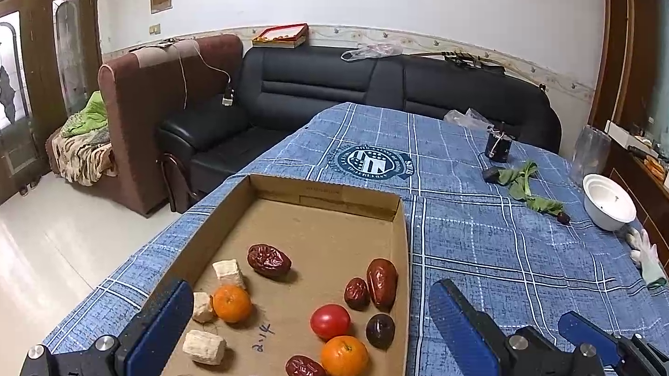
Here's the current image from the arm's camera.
### Would you say the red date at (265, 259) is narrower than 55 millimeters? Yes or no?
Yes.

### which way does the red date move in the image to get to the red tomato at (330, 320), up or down?
Down.

### Vertical direction only, in the image: which way is the red tomato at (330, 320) from the shallow cardboard tray at (332, 230), up or down?
Down.

### Relative to the shallow cardboard tray at (332, 230), is the red tomato at (330, 320) farther from or closer to the camera?
Closer.

